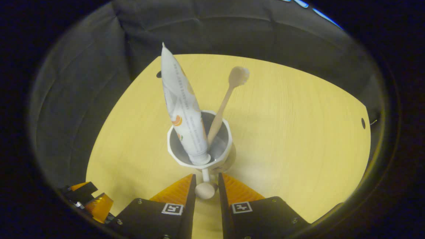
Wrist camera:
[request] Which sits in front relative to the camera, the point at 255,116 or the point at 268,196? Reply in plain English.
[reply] The point at 268,196 is nearer.
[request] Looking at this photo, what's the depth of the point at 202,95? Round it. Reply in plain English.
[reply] Roughly 0.33 m from the viewpoint.
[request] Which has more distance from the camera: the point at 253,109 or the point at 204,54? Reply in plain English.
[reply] the point at 204,54
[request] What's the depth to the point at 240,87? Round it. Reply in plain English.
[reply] Its depth is about 0.33 m.
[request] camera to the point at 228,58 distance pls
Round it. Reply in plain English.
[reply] Depth: 0.42 m.
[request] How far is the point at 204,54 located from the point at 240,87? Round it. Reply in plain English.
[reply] Around 0.28 m.
